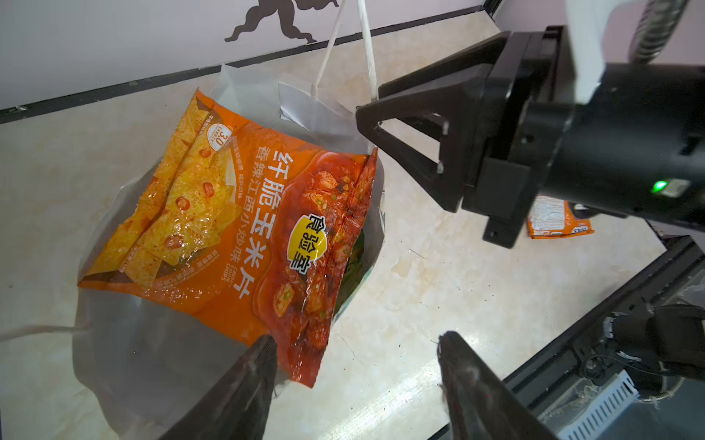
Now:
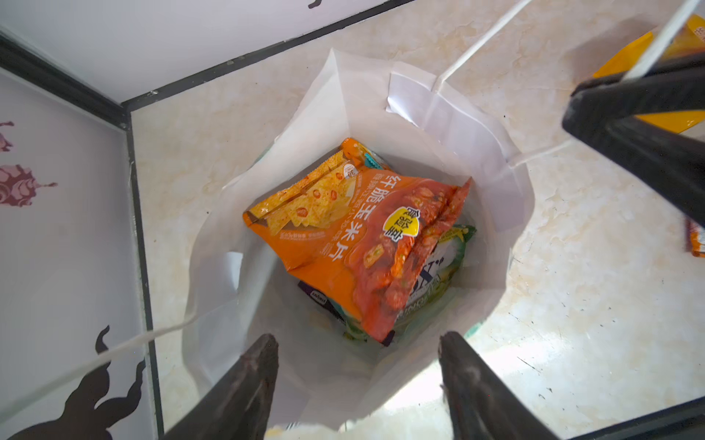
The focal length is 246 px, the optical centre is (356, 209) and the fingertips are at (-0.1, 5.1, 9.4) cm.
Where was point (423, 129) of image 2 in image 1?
[312, 131]
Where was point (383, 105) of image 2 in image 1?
[278, 113]
